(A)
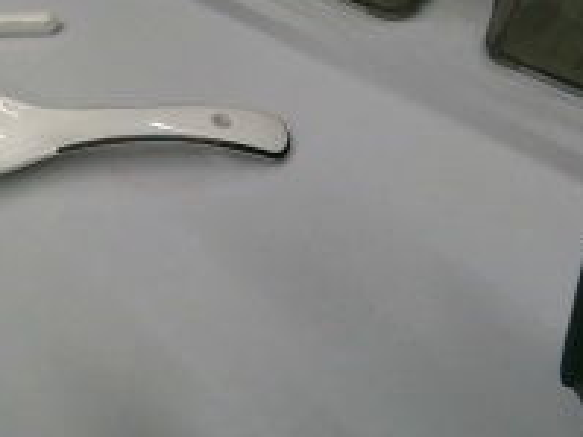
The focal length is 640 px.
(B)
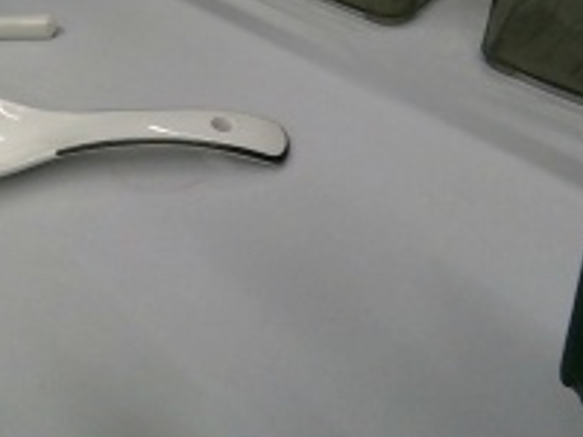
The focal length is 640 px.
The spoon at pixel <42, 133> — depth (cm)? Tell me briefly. Somewhere near 19.2 cm.
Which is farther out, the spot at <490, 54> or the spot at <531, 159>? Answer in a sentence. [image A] The spot at <490, 54> is farther.
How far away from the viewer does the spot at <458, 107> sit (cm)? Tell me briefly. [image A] Somewhere near 19.7 cm.
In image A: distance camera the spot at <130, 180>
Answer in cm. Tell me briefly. Somewhere near 18.7 cm.
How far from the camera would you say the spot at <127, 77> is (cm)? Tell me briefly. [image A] Estimated at 21.8 cm.
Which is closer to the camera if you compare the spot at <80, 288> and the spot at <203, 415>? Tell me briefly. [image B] The spot at <203, 415>, by the look of it.
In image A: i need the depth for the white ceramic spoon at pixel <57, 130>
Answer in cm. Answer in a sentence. The camera is 19.1 cm from the white ceramic spoon at pixel <57, 130>.
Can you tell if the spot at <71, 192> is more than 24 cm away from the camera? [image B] No.
